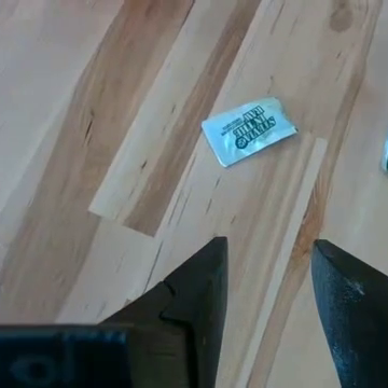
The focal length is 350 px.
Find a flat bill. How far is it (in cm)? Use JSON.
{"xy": [248, 130], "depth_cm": 24.5}
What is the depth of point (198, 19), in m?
0.26
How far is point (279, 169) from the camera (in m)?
0.25
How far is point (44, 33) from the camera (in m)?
0.23
